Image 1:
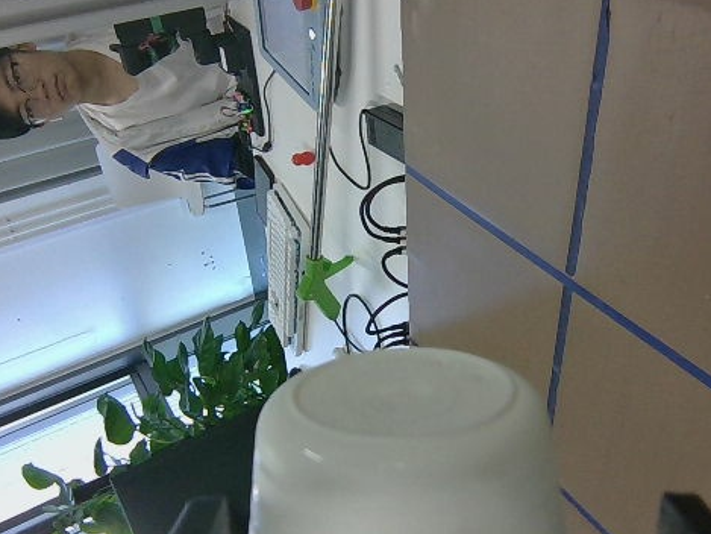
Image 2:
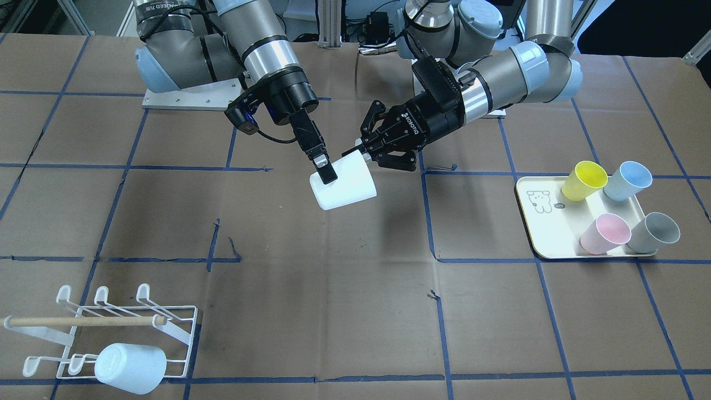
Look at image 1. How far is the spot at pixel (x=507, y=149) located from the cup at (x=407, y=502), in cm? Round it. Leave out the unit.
49
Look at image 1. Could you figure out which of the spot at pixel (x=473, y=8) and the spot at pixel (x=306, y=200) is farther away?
spot at pixel (x=306, y=200)
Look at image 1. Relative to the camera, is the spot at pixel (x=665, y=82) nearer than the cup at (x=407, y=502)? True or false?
false
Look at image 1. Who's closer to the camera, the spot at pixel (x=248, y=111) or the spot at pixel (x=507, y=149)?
spot at pixel (x=507, y=149)
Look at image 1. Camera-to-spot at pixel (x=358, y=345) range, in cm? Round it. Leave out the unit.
123
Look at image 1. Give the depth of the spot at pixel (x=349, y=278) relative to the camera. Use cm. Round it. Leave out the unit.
116
